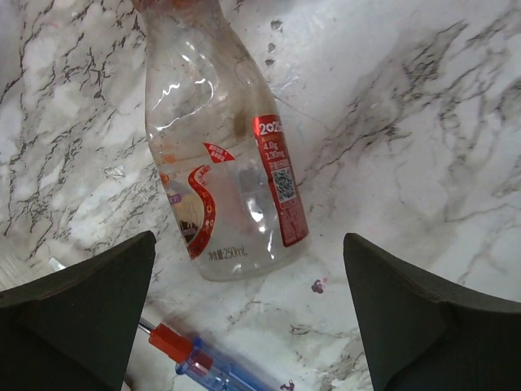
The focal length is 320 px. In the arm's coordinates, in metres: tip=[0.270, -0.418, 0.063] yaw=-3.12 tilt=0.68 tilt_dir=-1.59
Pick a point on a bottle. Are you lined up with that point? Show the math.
Bottle: pixel (216, 136)
Going straight down, the gripper lands at: (248, 239)
Error right in the picture ≈ -0.013 m
Error up in the picture ≈ 0.047 m
Picture right, in the arm's axes = (cos(yaw), sin(yaw)) = (cos(-3.12), sin(-3.12)) = (-1.000, -0.022)
Picture up, in the arm's axes = (-sin(yaw), cos(yaw)) = (0.022, -1.000)
Move = error right × picture right + error up × picture up = -0.013 × (-1.000, -0.022) + 0.047 × (0.022, -1.000) = (0.014, -0.047) m
New position = tip + move = (0.270, -0.418) + (0.014, -0.047) = (0.284, -0.465) m
Distance to move = √(0.014² + (-0.047)²) = 0.049 m
Lined up (within 0.02 m)? 0.049 ≥ 0.02, so no
